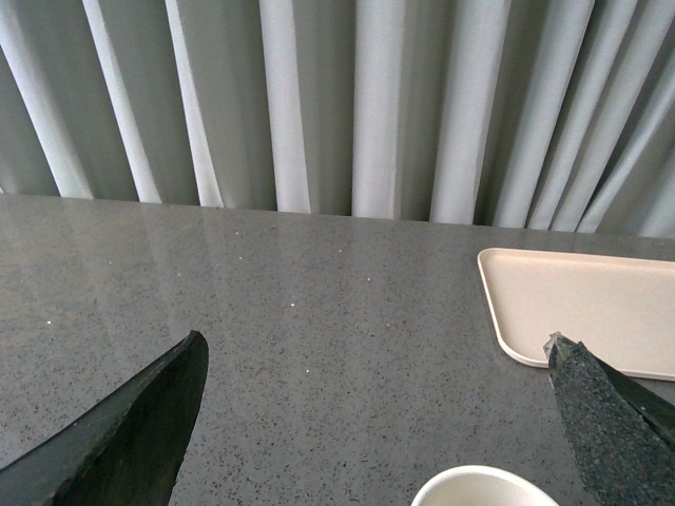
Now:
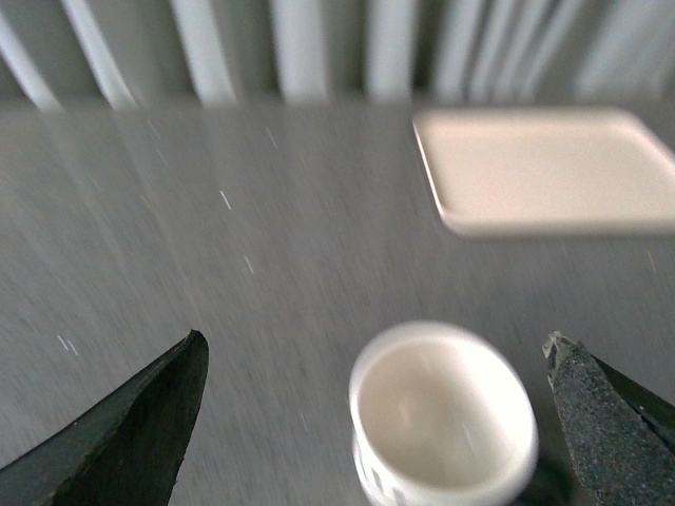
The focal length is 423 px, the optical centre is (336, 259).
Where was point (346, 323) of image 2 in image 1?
[393, 439]
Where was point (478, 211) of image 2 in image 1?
[537, 342]
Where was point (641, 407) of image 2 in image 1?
on the gripper
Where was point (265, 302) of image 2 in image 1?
[314, 404]
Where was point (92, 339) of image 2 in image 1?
hidden
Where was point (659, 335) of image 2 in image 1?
out of view
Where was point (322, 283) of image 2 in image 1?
[372, 393]
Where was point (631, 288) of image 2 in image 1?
out of view
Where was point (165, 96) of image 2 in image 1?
[251, 204]
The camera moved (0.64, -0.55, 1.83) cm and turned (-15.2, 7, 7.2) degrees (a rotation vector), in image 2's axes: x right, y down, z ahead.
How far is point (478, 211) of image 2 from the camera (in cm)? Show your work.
Match in image 1: (537, 342)
Lens distortion: small
Without the rotation = (537, 342) rotated by (15.2, -7, -7.2) degrees = (477, 206)
Disparity in y = 206 − 211 = -5 px, too small to triangulate
Depth by eye ≈ 44.3 cm
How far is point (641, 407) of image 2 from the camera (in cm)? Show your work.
Match in image 1: it moves with the camera, so can't triangulate
Depth by eye ≈ 7.4 cm
